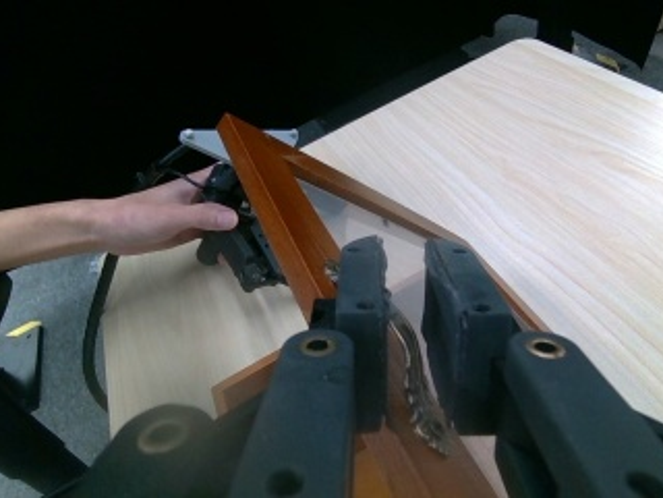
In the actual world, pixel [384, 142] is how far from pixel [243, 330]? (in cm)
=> about 26.5 cm
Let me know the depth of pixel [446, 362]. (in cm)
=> about 8.6 cm
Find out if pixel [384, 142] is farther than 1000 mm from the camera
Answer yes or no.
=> no
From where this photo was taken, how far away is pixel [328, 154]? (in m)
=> about 0.530 m
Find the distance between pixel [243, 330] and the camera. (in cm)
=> about 39.8 cm
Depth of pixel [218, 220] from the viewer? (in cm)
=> about 35.3 cm
